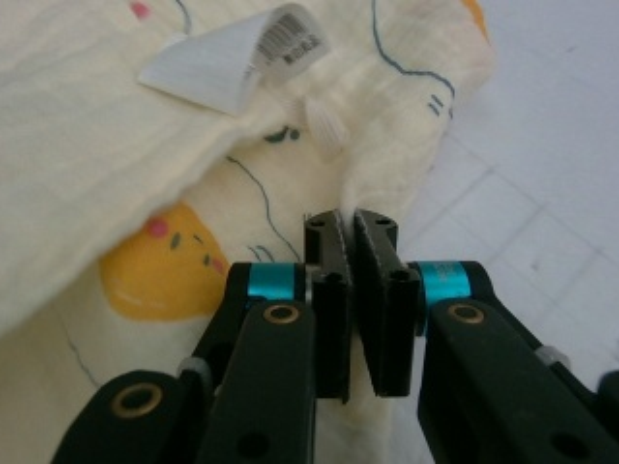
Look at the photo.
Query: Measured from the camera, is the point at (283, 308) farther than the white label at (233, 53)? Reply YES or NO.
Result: NO
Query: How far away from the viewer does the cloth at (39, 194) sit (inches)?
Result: ~4.4 inches
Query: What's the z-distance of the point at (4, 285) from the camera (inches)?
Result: ~3.8 inches
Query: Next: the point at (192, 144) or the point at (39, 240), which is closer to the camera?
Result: The point at (39, 240)
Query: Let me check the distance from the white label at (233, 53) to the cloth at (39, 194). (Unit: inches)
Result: ~2.7 inches
